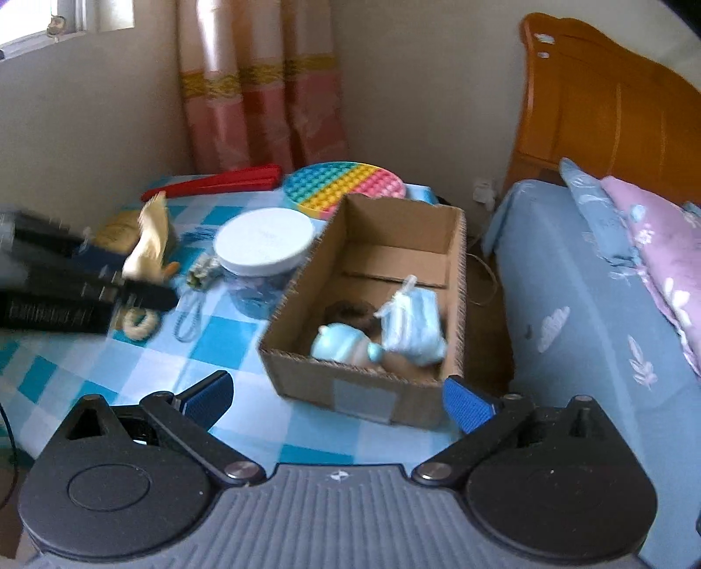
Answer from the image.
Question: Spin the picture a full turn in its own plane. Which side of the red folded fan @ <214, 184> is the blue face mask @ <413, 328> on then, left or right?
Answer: right

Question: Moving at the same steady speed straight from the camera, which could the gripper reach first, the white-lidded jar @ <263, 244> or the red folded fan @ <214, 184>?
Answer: the white-lidded jar

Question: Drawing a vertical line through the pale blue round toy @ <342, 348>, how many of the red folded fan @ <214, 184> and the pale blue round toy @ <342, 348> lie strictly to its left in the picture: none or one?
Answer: one

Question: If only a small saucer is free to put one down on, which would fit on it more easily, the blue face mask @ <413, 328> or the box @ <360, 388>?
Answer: the blue face mask

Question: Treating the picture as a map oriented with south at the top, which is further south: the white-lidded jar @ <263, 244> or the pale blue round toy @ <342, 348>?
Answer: the white-lidded jar

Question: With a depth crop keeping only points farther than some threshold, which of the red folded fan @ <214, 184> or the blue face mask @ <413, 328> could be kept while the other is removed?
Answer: the red folded fan

